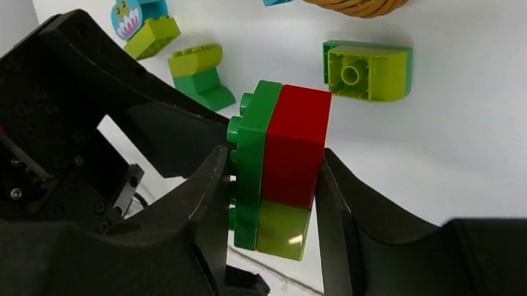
<question>Suppose the lime-and-green brick at (366, 69) stays put and the long green brick at (252, 161) gets nudged toward it. Seen from the camera, does the long green brick at (252, 161) slide left or right?</question>
<answer>right</answer>
<question>Suppose the lens is sharp at the distance of the lime-and-green brick at (366, 69). Is the red brick at (296, 140) blurry from being in front of the focus or behind the focus?</question>
<answer>in front of the focus</answer>
<question>If the camera pans right, does the lime-and-green brick at (366, 69) leave the frame later or earlier than whatever is at the centre right now?</question>
<answer>later</answer>
<question>If the photo were rotated 90 degrees clockwise, which would be further right: the lime-and-green brick at (366, 69) or the red brick at (296, 140)?</question>
<answer>the lime-and-green brick</answer>
<question>Does reaching the lime-and-green brick at (366, 69) with the camera take a longer move than reaching the long green brick at (252, 161)?</question>
<answer>yes</answer>
